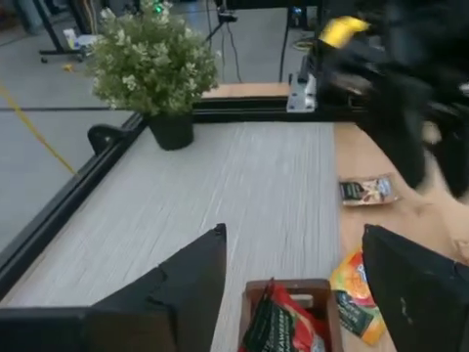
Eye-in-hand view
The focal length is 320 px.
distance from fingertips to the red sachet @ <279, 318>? around 5.6 inches
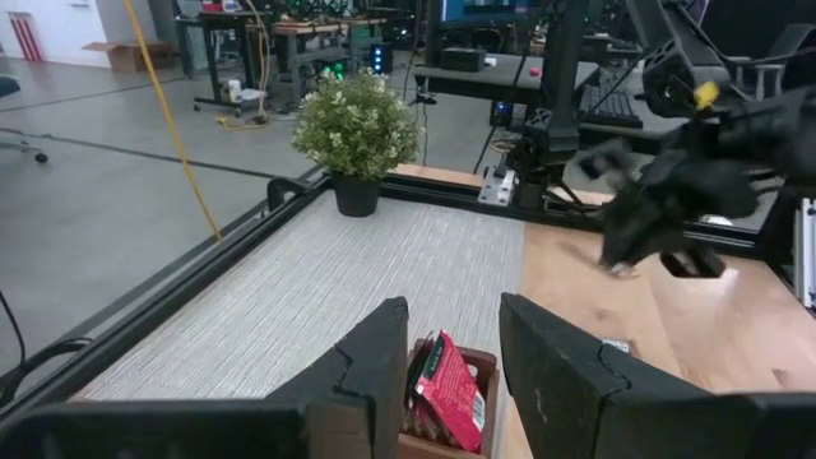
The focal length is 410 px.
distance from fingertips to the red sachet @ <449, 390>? around 7.7 inches
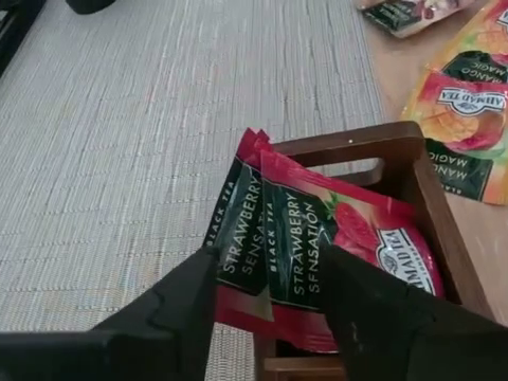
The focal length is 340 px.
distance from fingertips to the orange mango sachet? around 6.3 inches
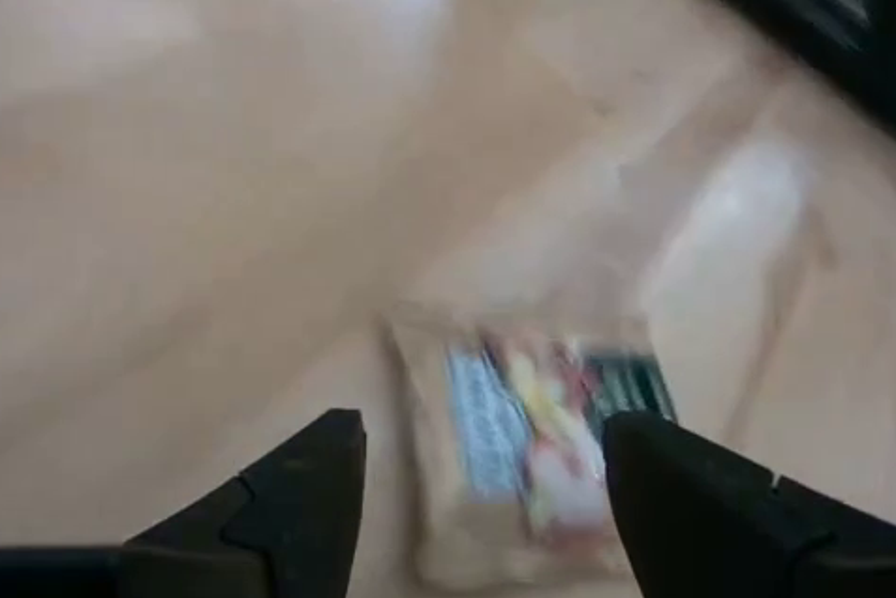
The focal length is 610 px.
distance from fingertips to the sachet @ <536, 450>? around 1.2 inches
